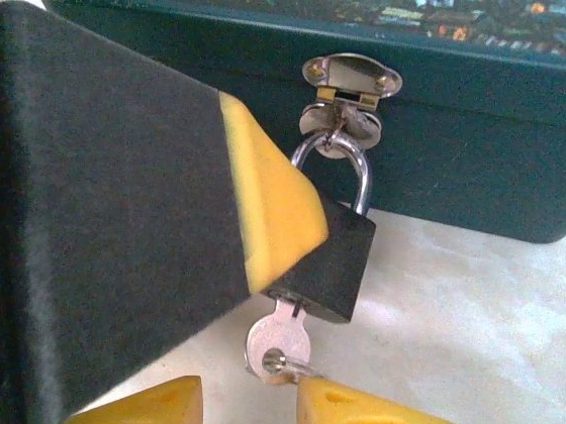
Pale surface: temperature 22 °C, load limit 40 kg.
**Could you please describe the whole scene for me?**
A dark green box with a printed picture on its top stands on a pale surface, and a black padlock with a shiny shackle hangs from its metal latch. A silver-coloured key is in the bottom of the padlock. Black and yellow parts of a gripper fill the left and lower edges of the view.

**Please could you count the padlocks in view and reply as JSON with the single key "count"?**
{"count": 1}

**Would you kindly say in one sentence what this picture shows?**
The picture shows a gripper close to a black padlock, with a key in it, hanging from the latch of a dark green box.

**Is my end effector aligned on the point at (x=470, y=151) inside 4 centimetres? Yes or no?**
no

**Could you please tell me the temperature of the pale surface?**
The pale surface's temperature is 22 °C.

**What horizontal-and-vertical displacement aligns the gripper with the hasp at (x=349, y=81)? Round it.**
2 centimetres to the right and 7 centimetres up in the gripper's frame.

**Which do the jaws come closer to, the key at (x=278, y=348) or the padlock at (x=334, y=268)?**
The key is closer.

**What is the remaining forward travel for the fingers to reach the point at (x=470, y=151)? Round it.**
4 centimetres along the approach axis.

